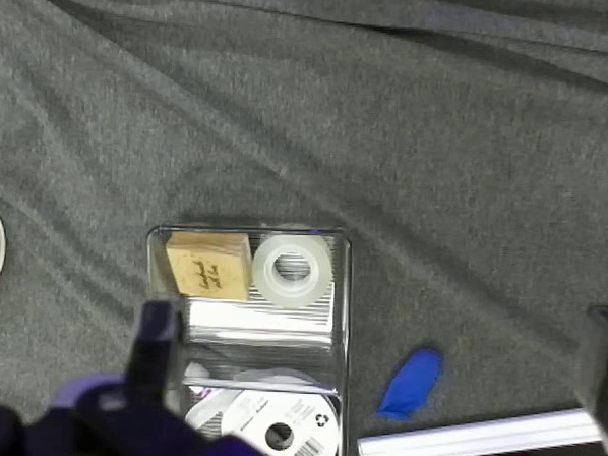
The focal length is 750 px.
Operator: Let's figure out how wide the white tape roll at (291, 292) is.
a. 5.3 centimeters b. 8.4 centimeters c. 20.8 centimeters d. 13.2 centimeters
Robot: a.
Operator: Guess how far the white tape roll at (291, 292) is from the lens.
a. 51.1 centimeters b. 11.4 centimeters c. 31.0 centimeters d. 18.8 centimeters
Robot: a.
